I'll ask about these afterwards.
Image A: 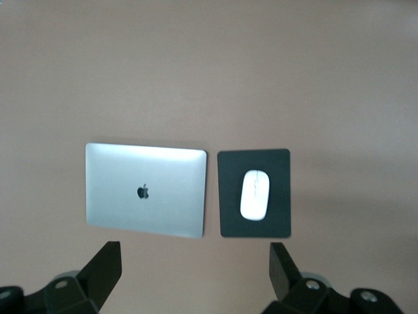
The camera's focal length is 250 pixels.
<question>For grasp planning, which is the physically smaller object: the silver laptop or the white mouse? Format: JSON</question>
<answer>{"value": "white mouse"}</answer>
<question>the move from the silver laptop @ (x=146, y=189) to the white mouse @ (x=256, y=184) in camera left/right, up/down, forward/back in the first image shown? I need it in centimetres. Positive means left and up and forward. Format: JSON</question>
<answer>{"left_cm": -25.9, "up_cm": 1.6, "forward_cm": -4.9}</answer>
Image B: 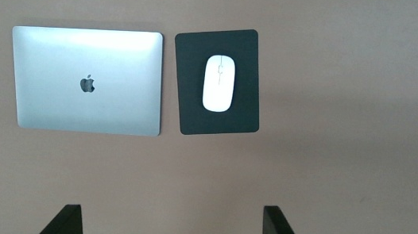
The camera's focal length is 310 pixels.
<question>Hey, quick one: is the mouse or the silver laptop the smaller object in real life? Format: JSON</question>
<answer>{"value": "mouse"}</answer>
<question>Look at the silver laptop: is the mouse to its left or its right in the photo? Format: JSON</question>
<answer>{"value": "right"}</answer>
